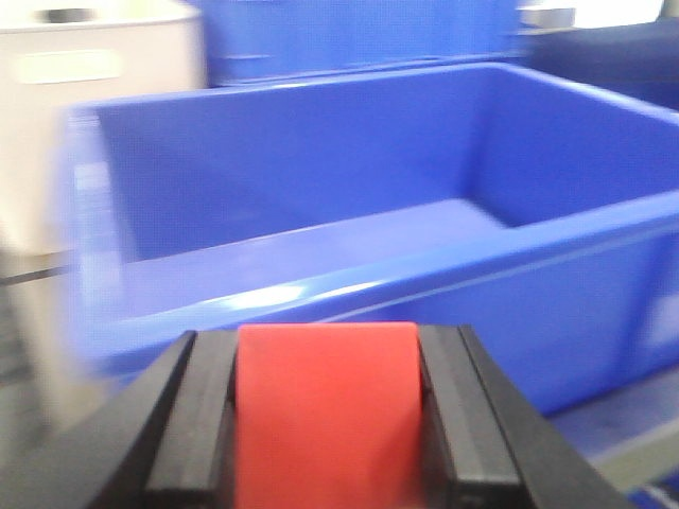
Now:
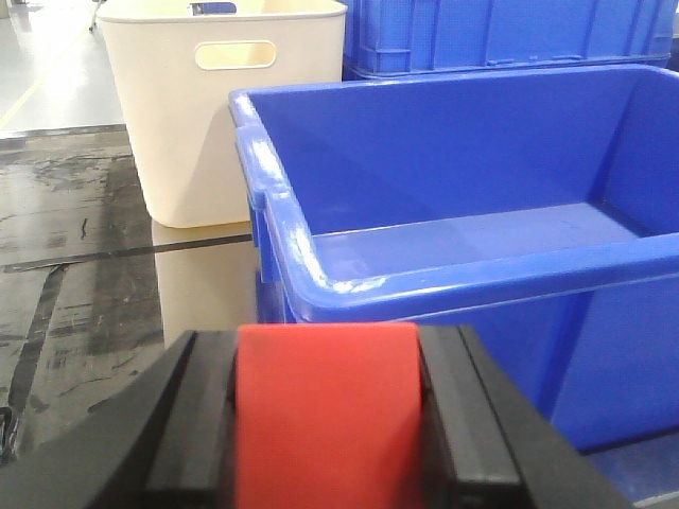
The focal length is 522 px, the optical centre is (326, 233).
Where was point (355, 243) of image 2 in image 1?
[229, 257]
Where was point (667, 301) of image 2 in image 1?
[489, 298]
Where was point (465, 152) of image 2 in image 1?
[334, 156]
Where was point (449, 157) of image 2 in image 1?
[318, 162]
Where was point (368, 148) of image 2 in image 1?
[232, 158]
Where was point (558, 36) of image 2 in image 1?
[417, 38]
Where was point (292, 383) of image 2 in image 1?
moved
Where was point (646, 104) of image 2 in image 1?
[501, 100]
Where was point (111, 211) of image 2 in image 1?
out of view
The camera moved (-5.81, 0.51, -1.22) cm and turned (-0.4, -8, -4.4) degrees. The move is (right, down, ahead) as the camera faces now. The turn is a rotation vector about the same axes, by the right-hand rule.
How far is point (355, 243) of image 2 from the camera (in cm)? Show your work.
Same point in image 1: (229, 257)
Lens distortion: small
Corrected for the turn = (229, 257) rotated by (0.4, 8, 4.4) degrees = (302, 248)
Disparity in x = 302 - 355 = -53 px
Pixels from centre = 302 - 326 = -24 px
Depth = (focal length × move right - pixels from centre × move ahead) / disparity = (522 × (-5.81) - (-24) × (-1.22)) / (-53) = (-3032.82 - 29.28) / (-53) = -3062.1 / (-53) = 57.8 cm
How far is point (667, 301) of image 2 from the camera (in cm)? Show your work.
Same point in image 1: (489, 298)
Lens distortion: small
Corrected for the turn = (489, 298) rotated by (0.4, 8, 4.4) degrees = (567, 314)
Disparity in x = 567 - 667 = -100 px
Pixels from centre = 567 - 326 = 241 px
Depth = (focal length × move right - pixels from centre × move ahead) / disparity = (522 × (-5.81) - 241 × (-1.22)) / (-100) = (-3032.82 - (-294.02)) / (-100) = -2738.8 / (-100) = 27.4 cm
